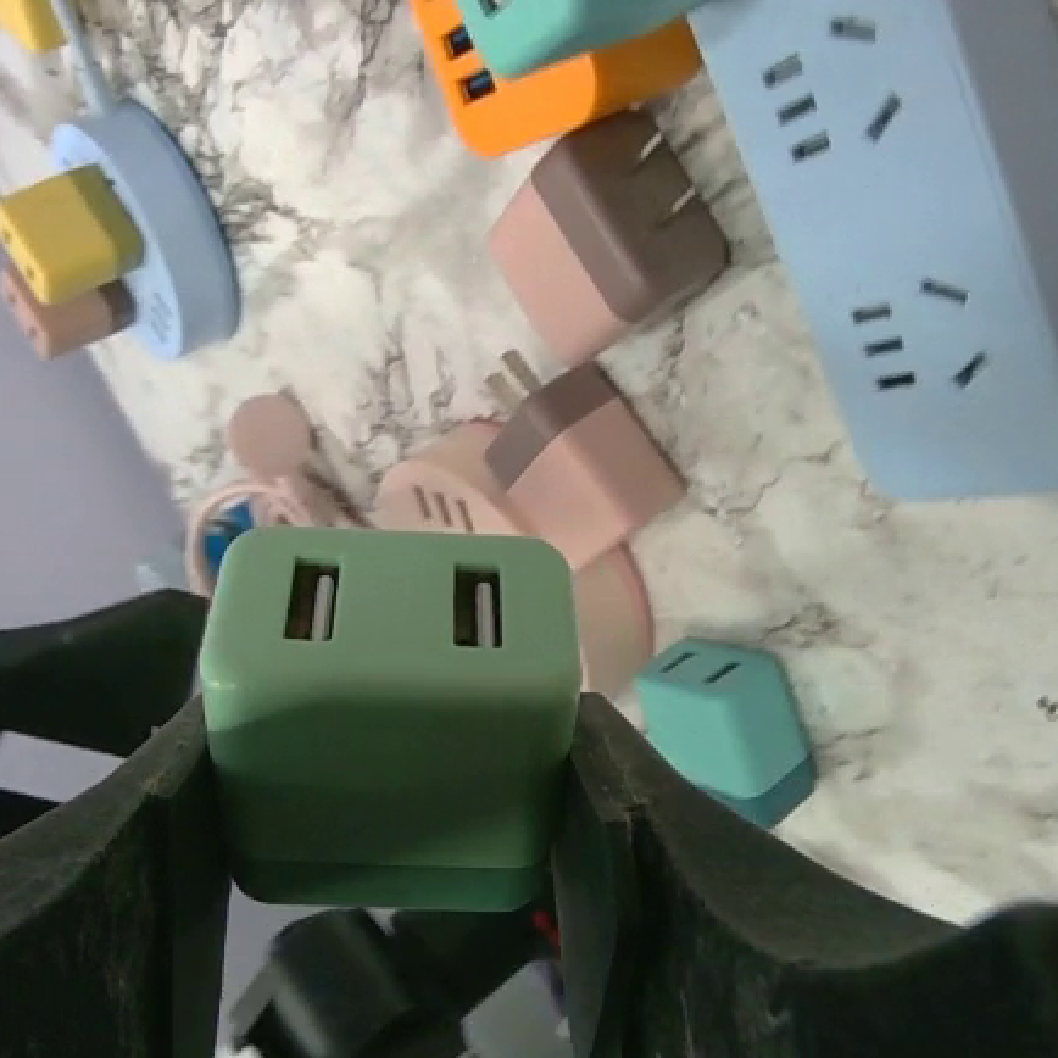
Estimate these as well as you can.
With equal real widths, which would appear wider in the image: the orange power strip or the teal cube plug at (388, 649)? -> the teal cube plug
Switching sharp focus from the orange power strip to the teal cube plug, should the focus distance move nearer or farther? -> nearer
